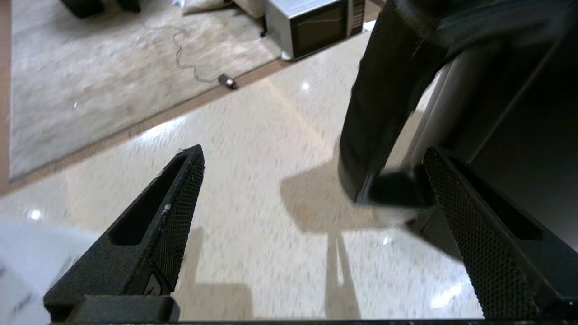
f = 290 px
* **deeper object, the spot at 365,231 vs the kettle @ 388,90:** the spot at 365,231
